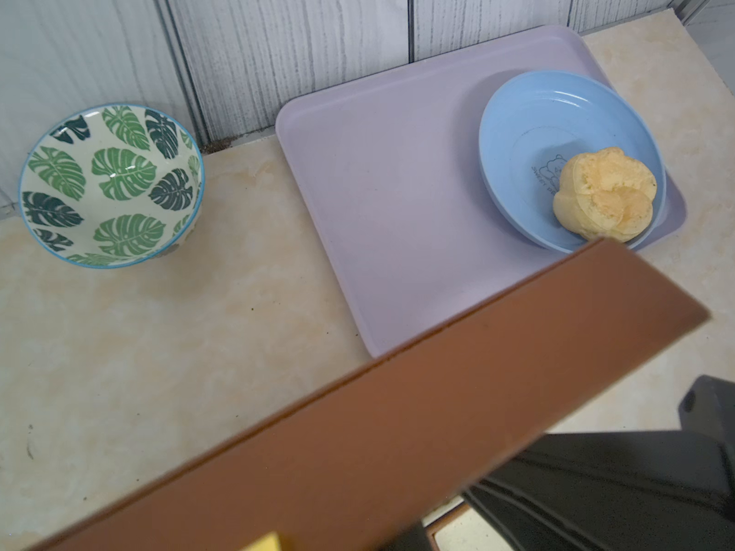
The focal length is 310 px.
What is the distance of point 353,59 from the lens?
0.313m

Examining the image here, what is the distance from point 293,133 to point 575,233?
0.296m

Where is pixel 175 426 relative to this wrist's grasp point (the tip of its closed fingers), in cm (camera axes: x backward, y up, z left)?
(-14.0, -5.4, 14.9)

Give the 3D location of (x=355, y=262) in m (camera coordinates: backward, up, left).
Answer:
(-0.284, 0.010, 0.010)

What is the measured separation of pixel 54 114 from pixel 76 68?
0.129 ft

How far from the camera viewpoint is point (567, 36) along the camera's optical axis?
39.5 centimetres

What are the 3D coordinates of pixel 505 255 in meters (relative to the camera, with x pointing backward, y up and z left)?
(-0.302, 0.017, -0.135)

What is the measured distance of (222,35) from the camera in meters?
0.248

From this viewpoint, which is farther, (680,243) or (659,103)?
(659,103)

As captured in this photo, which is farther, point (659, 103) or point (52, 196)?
point (659, 103)

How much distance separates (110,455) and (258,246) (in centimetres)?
18.4

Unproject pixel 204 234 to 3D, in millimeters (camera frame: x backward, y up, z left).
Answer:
(-277, 33, 145)

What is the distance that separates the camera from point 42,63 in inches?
8.16

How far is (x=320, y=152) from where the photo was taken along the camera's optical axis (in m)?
0.312

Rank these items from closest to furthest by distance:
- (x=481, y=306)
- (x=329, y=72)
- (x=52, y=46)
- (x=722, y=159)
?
(x=481, y=306) → (x=52, y=46) → (x=329, y=72) → (x=722, y=159)

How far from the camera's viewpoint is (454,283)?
289mm

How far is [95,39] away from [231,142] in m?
0.110

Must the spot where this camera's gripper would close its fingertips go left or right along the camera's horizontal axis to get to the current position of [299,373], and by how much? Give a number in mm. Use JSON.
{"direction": "left", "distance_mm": 56}

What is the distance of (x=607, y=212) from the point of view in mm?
281

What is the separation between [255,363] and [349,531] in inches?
8.40

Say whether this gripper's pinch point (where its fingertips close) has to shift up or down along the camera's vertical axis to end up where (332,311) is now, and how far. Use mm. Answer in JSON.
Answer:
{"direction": "up", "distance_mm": 25}

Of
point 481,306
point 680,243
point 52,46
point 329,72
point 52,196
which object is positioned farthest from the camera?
point 680,243

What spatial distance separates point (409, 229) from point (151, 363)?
24.5cm

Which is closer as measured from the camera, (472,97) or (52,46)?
(52,46)

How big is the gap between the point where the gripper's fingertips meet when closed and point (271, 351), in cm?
18.2

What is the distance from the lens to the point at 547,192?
1.074 feet

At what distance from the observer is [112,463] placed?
222mm
